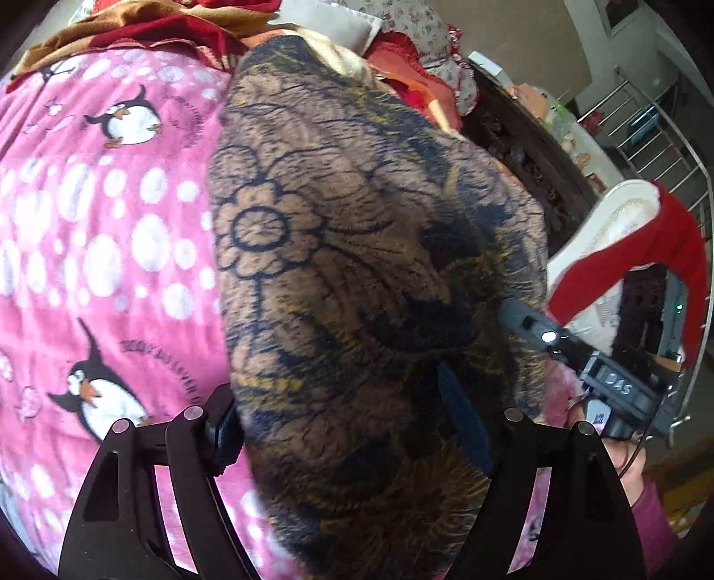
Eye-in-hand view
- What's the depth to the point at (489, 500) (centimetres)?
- 4.2 centimetres
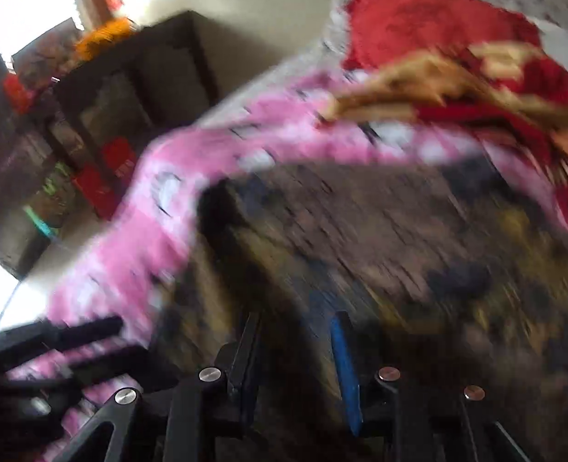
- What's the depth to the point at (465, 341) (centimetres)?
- 10.3 centimetres
